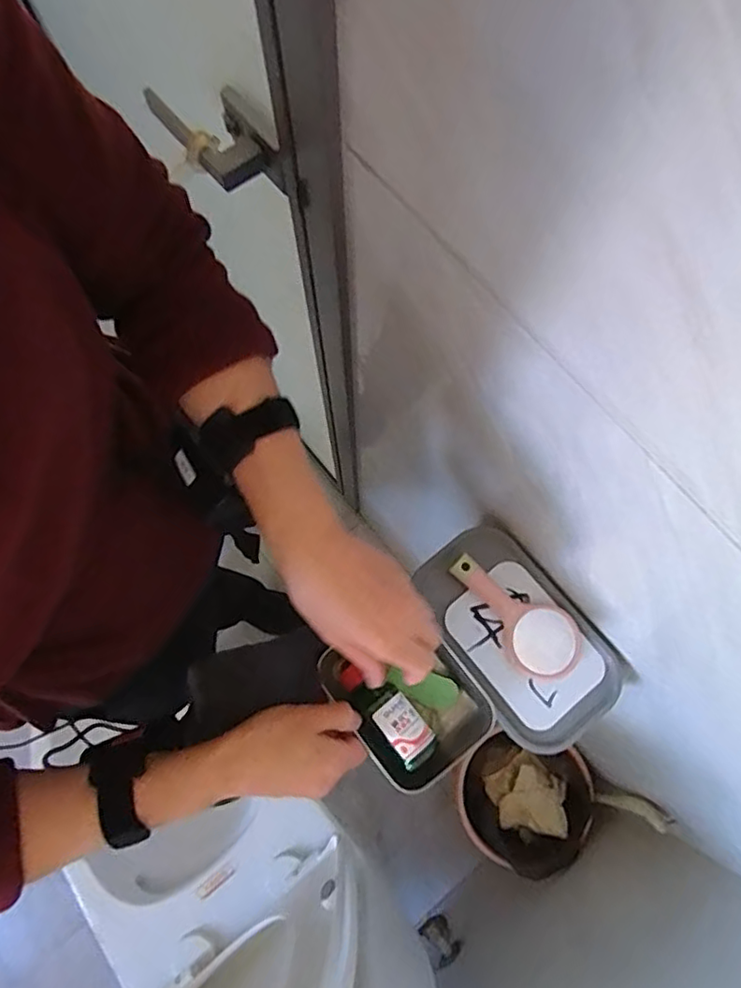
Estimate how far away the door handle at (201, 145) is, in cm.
48.1
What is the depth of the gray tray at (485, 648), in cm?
57.3
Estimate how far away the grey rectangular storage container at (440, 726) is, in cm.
50.9
